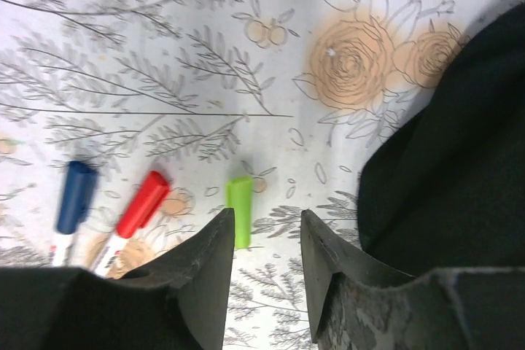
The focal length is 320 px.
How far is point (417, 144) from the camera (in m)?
0.149
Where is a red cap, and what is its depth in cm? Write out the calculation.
Pixel: (153, 191)
Opposite edges: (132, 200), (153, 214)
Apparent span = sqrt((153 - 132)^2 + (214 - 200)^2) = 25 px
Physical span: about 1.3 cm
Distance from the camera = focal length * physical span / apparent span = 320 * 1.3 / 25 = 16.6 cm
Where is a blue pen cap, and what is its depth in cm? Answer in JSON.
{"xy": [80, 184], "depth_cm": 16.0}
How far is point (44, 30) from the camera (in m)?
0.141
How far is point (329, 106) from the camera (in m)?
0.159
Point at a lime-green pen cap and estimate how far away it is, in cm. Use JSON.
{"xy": [239, 186], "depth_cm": 16.8}
